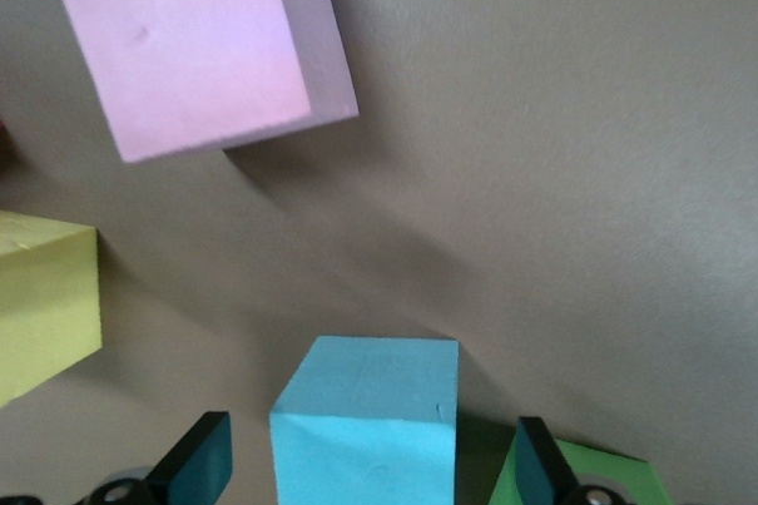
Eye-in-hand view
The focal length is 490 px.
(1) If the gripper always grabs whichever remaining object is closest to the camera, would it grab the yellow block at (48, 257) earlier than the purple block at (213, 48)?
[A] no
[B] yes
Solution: [A]
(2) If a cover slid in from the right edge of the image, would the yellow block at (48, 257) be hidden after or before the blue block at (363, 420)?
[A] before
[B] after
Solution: [B]
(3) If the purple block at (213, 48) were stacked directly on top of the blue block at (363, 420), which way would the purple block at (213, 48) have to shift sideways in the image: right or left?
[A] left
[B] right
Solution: [B]
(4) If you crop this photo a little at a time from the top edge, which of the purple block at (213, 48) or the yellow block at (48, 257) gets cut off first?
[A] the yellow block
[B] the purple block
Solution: [B]
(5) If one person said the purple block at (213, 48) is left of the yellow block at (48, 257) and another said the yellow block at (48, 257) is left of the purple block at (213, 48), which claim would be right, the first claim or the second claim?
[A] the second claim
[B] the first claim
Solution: [A]
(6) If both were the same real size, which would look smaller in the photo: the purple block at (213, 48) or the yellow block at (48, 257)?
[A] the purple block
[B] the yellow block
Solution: [B]
